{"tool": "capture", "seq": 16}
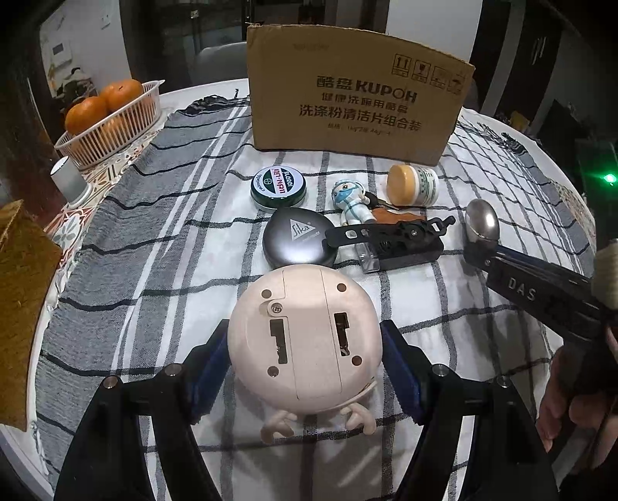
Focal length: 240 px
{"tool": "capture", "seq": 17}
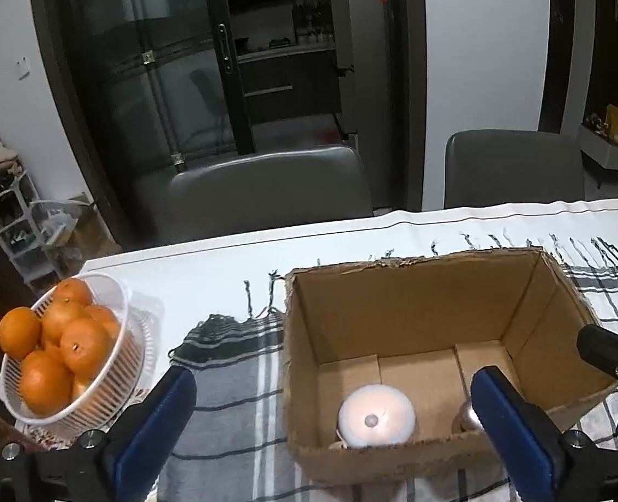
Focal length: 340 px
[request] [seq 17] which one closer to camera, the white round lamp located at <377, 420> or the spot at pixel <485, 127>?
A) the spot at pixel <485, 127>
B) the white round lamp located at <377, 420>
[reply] B
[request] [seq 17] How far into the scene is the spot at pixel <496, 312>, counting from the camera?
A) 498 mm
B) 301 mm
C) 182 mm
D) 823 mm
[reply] B
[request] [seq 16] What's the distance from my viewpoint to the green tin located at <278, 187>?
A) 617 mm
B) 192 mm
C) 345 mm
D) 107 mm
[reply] B
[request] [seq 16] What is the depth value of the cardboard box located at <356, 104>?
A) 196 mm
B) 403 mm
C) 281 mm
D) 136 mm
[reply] A
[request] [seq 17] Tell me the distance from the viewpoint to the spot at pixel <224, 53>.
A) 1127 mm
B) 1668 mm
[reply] A
